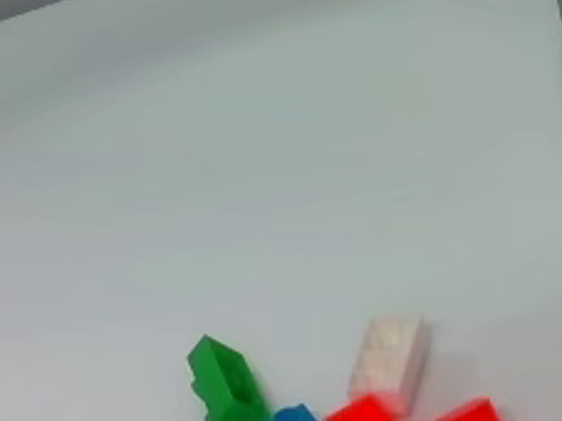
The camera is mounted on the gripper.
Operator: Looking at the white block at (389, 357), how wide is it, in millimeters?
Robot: 18
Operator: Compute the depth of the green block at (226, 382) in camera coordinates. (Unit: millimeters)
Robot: 426
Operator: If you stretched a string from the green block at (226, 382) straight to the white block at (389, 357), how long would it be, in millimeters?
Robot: 47
